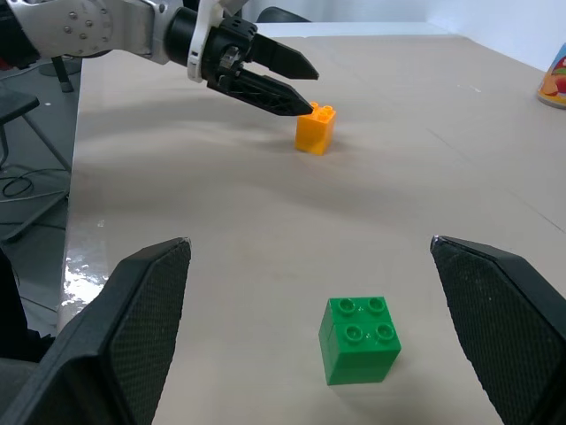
Depth estimate for point column 191, row 223, please. Report lengths in inches. Return JSON. -> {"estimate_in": 10.5}
Point column 412, row 396 — depth? Report lengths in inches. Return JSON. -> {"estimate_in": 7.1}
Distance of point column 326, row 285 from the lens? Report lengths in inches. Return JSON. -> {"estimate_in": 9.0}
At what distance from the camera does point column 224, row 122 appear? Report lengths in inches. Return JSON. -> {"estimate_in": 15.3}
Has point column 407, row 189 got more than 5 inches of space between it and the camera? Return JSON. -> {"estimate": true}
Say the depth of point column 252, row 92. Report lengths in inches. Return JSON. -> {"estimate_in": 11.9}
What is the Euclidean distance between point column 191, row 223 and point column 252, row 92? Report lengths in inches. Return JSON. -> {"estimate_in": 4.9}
Point column 412, row 396 from point column 224, row 122, distance? Report lengths in inches. Return JSON. -> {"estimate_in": 12.3}
